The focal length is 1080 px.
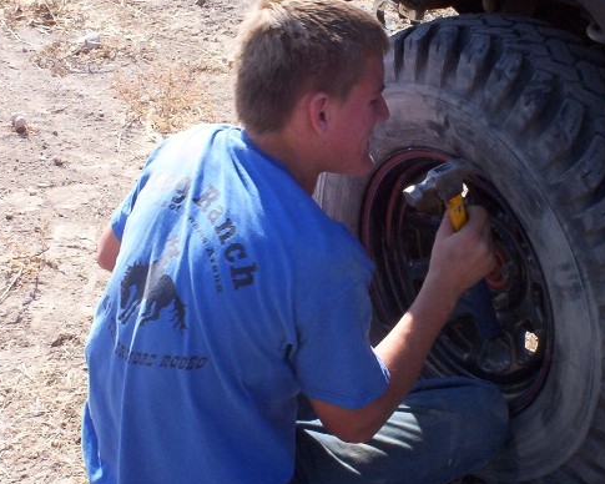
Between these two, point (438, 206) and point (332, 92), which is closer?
point (332, 92)

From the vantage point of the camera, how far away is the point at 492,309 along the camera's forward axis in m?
2.96

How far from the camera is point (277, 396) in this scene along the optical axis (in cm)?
245

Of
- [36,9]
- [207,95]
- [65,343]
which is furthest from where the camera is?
[36,9]

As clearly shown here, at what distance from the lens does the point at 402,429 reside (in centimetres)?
279

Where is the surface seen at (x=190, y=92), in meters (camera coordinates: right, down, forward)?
(-0.54, -0.71, 5.20)

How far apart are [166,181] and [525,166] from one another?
0.82 meters

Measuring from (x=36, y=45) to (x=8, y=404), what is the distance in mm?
2905

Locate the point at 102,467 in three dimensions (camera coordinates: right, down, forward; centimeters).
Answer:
(-48, 54, 266)

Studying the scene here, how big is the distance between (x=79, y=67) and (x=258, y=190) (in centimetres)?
347

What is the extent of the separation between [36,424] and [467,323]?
131 centimetres

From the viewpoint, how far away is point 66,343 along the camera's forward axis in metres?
3.64

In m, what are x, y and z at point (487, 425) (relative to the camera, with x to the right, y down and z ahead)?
(0.47, 0.47, 2.75)

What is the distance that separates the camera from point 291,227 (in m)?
2.29

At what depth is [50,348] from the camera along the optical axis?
362 centimetres

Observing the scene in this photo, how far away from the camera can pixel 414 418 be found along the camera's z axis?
2801 mm

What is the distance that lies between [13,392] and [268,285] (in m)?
1.48

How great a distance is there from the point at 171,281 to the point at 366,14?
744 mm

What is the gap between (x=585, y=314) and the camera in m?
2.44

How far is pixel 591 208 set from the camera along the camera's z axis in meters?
2.36

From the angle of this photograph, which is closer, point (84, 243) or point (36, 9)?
point (84, 243)

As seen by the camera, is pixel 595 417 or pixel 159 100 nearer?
pixel 595 417

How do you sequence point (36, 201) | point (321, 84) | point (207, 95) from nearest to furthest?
point (321, 84) → point (36, 201) → point (207, 95)
